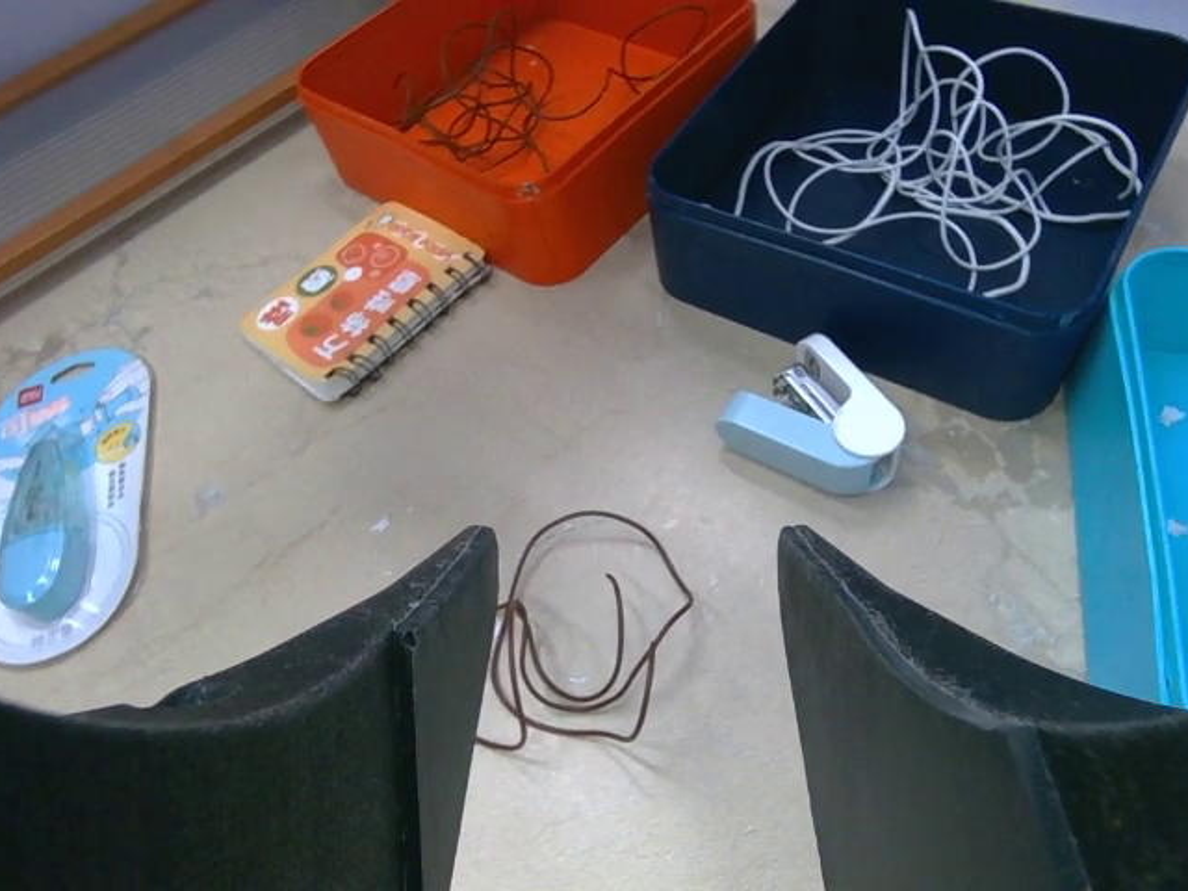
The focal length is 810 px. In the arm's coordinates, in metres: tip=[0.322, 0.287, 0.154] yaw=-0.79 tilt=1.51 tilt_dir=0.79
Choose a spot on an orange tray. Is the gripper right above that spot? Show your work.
Orange tray: at (544, 205)
Spot straight below the gripper: (700, 755)
Gap right in the picture: about -0.054 m
Gap up in the picture: about 0.220 m
Picture right, in the arm's axes = (cos(yaw), sin(yaw)) = (cos(-0.79), sin(-0.79)) = (0.704, -0.710)
Picture up, in the arm's axes = (-sin(yaw), cos(yaw)) = (0.710, 0.704)
Move = gap right * picture right + gap up * picture up = -0.054 * (0.704, -0.710) + 0.220 * (0.710, 0.704) = (0.118, 0.193) m
Target = tip + move = (0.322, 0.287) + (0.118, 0.193) = (0.440, 0.480) m
Distance to move = sqrt(0.118^2 + 0.193^2) = 0.226 m
Lined up (within 0.02 m)? 0.226 >= 0.02, so no
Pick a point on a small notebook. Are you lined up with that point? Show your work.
Small notebook: at (336, 323)
Spot straight below the gripper: (700, 755)
Gap right in the picture: about -0.162 m
Gap up in the picture: about 0.199 m
Picture right, in the arm's axes = (cos(yaw), sin(yaw)) = (cos(-0.79), sin(-0.79)) = (0.704, -0.710)
Picture up, in the arm's axes = (-sin(yaw), cos(yaw)) = (0.710, 0.704)
Move = gap right * picture right + gap up * picture up = -0.162 * (0.704, -0.710) + 0.199 * (0.710, 0.704) = (0.027, 0.255) m
Target = tip + move = (0.322, 0.287) + (0.027, 0.255) = (0.349, 0.542) m
Distance to move = sqrt(0.027^2 + 0.255^2) = 0.256 m
Lined up (within 0.02 m)? 0.256 >= 0.02, so no
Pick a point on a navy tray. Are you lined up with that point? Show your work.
Navy tray: at (981, 351)
Spot straight below the gripper: (700, 755)
Gap right in the picture: about 0.112 m
Gap up in the picture: about 0.127 m
Picture right, in the arm's axes = (cos(yaw), sin(yaw)) = (cos(-0.79), sin(-0.79)) = (0.704, -0.710)
Picture up, in the arm's axes = (-sin(yaw), cos(yaw)) = (0.710, 0.704)
Move = gap right * picture right + gap up * picture up = 0.112 * (0.704, -0.710) + 0.127 * (0.710, 0.704) = (0.169, 0.010) m
Target = tip + move = (0.322, 0.287) + (0.169, 0.010) = (0.491, 0.297) m
Distance to move = sqrt(0.169^2 + 0.010^2) = 0.169 m
Lined up (within 0.02 m)? 0.169 >= 0.02, so no
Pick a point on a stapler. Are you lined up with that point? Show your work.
Stapler: at (823, 435)
Spot straight below the gripper: (700, 755)
Gap right in the picture: about 0.052 m
Gap up in the picture: about 0.105 m
Picture right, in the arm's axes = (cos(yaw), sin(yaw)) = (cos(-0.79), sin(-0.79)) = (0.704, -0.710)
Picture up, in the arm's axes = (-sin(yaw), cos(yaw)) = (0.710, 0.704)
Move = gap right * picture right + gap up * picture up = 0.052 * (0.704, -0.710) + 0.105 * (0.710, 0.704) = (0.111, 0.037) m
Target = tip + move = (0.322, 0.287) + (0.111, 0.037) = (0.433, 0.324) m
Distance to move = sqrt(0.111^2 + 0.037^2) = 0.117 m
Lined up (within 0.02 m)? 0.117 >= 0.02, so no
